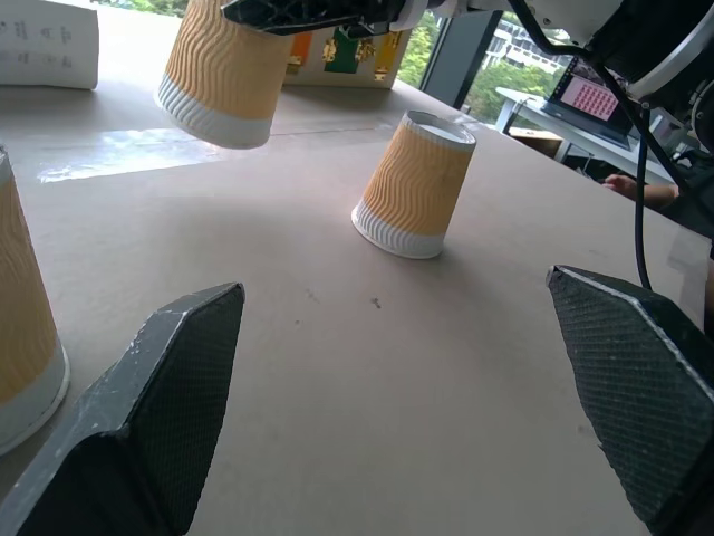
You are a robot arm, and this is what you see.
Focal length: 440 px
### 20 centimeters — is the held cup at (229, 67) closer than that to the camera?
no

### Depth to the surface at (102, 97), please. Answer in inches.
The surface at (102, 97) has a depth from the camera of 14.0 inches.

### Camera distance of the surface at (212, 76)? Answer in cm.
The range from the camera to the surface at (212, 76) is 24.0 centimeters.

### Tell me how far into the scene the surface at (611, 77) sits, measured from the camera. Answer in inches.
From the viewpoint of this photo, the surface at (611, 77) is 10.5 inches away.

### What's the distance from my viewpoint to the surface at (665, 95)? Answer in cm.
The surface at (665, 95) has a depth from the camera of 25.5 centimeters.

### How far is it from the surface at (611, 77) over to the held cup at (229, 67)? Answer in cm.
The surface at (611, 77) and the held cup at (229, 67) are 22.7 centimeters apart.

